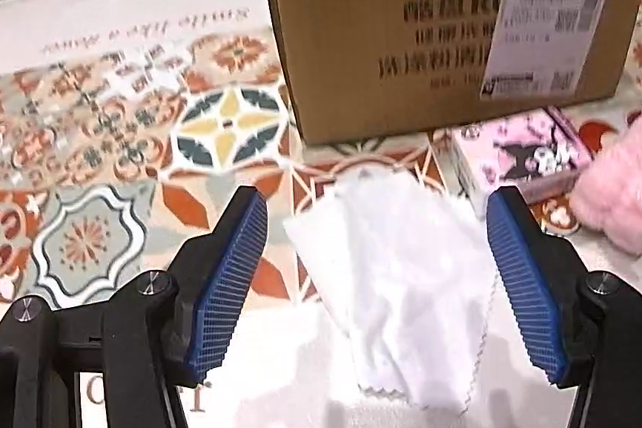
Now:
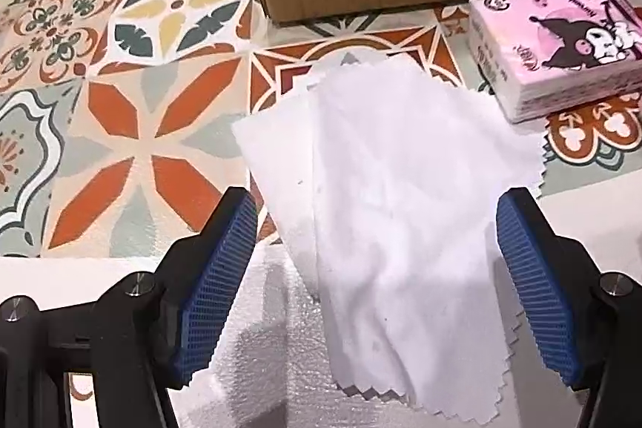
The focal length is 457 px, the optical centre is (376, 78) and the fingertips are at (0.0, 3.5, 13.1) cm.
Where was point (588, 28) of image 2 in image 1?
[536, 149]
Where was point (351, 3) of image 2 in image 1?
[365, 130]
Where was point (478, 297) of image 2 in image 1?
[455, 335]
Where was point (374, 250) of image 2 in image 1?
[384, 303]
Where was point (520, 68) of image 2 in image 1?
[484, 182]
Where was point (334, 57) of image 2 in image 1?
[353, 172]
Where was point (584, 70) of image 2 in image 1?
[530, 181]
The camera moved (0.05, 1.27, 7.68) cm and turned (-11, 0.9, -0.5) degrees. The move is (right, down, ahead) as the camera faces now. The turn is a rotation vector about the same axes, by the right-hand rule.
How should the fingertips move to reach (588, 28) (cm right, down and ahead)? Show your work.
Match in image 1: (536, 149)
Lens distortion: too large to triangulate
Depth ≈ 16.6 cm
Right of the camera ≈ 8.4 cm
Down from the camera ≈ -2.0 cm
Offset = (right, down, depth) − fingertips = (8.4, -2.0, 16.6) − (0.0, 3.5, 13.1) = (8.4, -5.5, 3.5) cm
Between the fingers? no
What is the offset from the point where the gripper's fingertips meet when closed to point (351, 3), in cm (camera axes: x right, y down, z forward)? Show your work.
Match in image 1: (365, 130)
Lens distortion: small
Without the rotation = (365, 130) rotated by (11, -0.9, 0.5) degrees = (358, 42)
Parallax in y = 42 − 3 = 39 px
Pixels from centre = 42 − 78 = -36 px
Depth = (focal length × move down − pixels from centre × move ahead) / parallax = (457 × 1.27 − (-36) × 7.68) / 39 = (580.39 − (-276.48)) / 39 = 856.87 / 39 = 22.0 cm
Right of the camera = (x − centre x) × depth / focal length = (351 − 376) × 22.0 / 457 = -1.2 cm
Down from the camera = (y − centre y) × depth / focal length = (3 − 78) × 22.0 / 457 = -3.6 cm
Offset = (right, down, depth) − fingertips = (-1.2, -3.6, 22.0) − (0.0, 3.5, 13.1) = (-1.2, -7.1, 8.9) cm
Between the fingers? no
